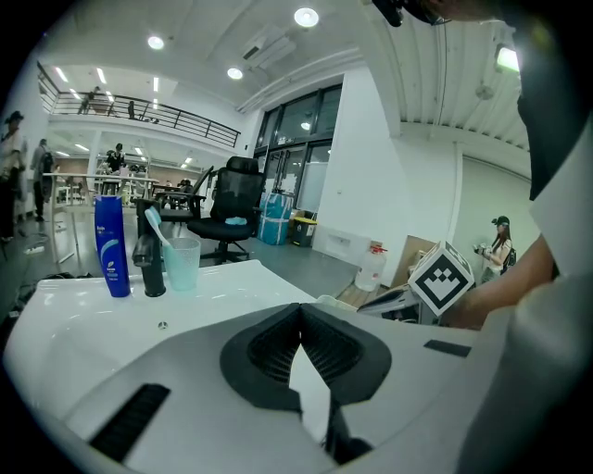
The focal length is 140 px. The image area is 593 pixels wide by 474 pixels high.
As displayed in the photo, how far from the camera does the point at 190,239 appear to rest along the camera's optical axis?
10.32 inches

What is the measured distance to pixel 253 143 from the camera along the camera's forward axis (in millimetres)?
4348

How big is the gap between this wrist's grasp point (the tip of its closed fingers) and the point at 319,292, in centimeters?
123.0

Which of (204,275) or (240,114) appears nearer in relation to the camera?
(204,275)

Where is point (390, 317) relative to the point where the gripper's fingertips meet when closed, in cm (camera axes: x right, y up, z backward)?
(14.0, -7.6, -7.1)

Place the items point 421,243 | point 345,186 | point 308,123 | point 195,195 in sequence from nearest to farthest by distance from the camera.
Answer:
point 195,195, point 421,243, point 345,186, point 308,123

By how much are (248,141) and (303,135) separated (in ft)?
7.181

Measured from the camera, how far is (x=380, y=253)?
1.574m

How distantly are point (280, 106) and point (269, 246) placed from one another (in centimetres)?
494.9

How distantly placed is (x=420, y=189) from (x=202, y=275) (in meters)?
2.648

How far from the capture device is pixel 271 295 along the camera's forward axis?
1.043ft

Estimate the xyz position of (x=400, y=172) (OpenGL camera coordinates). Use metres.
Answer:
(1.659, 1.020, -1.843)

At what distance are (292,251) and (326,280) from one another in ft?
2.985

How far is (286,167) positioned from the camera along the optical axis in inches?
147.07

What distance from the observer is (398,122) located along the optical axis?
1.512 metres

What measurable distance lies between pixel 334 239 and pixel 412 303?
2.356 metres

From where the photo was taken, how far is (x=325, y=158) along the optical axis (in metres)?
3.047

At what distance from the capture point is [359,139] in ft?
7.204

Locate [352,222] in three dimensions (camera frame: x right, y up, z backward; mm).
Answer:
(973, 235, -2376)

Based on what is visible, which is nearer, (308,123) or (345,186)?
(345,186)

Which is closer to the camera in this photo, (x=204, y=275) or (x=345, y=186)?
(x=204, y=275)

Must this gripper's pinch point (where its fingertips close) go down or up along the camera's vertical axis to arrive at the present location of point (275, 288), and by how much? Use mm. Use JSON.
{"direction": "down", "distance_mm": 83}

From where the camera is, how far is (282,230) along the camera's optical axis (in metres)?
2.402

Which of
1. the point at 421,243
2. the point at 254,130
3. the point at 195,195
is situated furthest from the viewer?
the point at 254,130

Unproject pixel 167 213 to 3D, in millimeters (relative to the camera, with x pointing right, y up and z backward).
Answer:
(-1215, 211, -1022)

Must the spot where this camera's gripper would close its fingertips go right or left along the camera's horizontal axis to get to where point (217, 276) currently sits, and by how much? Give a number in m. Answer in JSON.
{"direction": "left", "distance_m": 0.208}

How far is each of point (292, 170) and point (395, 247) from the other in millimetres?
3073
